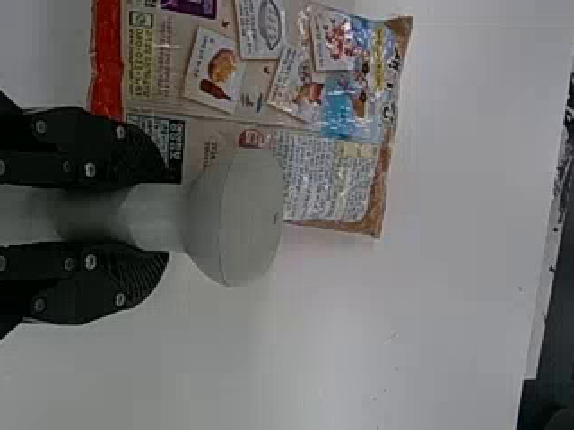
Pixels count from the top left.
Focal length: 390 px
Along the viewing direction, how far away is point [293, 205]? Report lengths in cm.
about 26.4 cm
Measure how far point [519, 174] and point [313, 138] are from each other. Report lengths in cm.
about 28.9 cm
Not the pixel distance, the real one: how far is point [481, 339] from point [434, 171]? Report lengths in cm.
about 19.5 cm
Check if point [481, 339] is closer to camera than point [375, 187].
no
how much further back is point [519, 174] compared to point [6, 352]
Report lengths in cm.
about 19.0 cm
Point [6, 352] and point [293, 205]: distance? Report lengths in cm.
about 19.7 cm
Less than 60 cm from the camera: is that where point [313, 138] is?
yes
